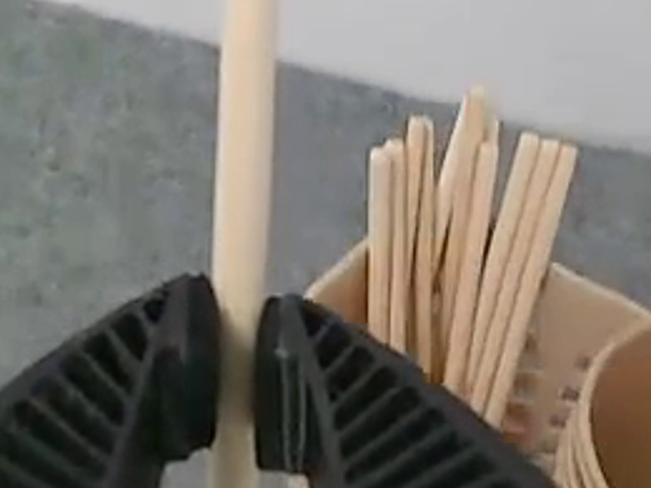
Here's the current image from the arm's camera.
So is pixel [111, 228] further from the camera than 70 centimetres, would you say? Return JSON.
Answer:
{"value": false}
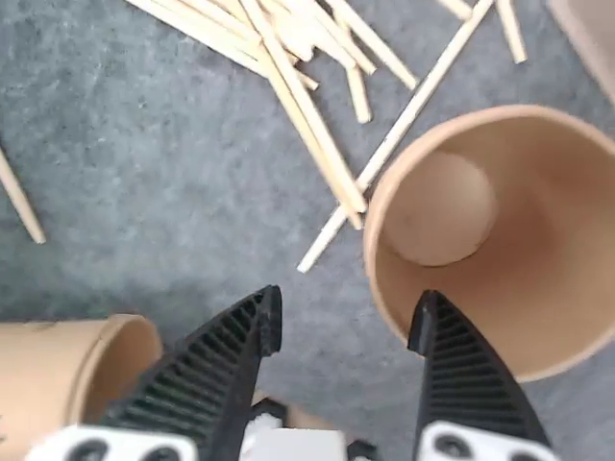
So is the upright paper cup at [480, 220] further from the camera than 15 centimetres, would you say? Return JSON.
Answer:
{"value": true}
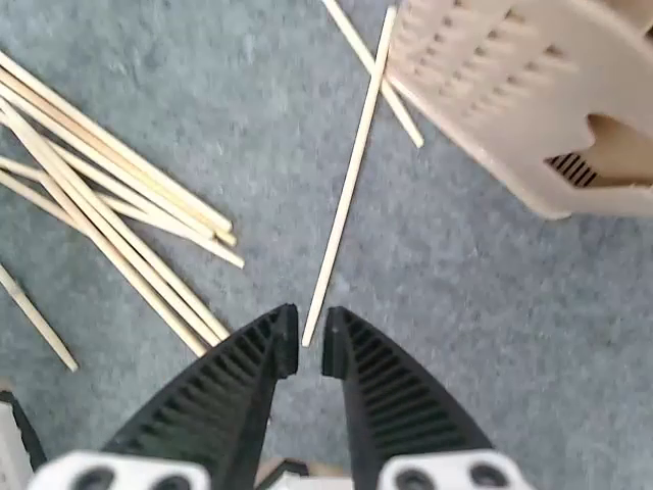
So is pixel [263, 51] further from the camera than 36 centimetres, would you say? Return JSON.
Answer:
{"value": false}
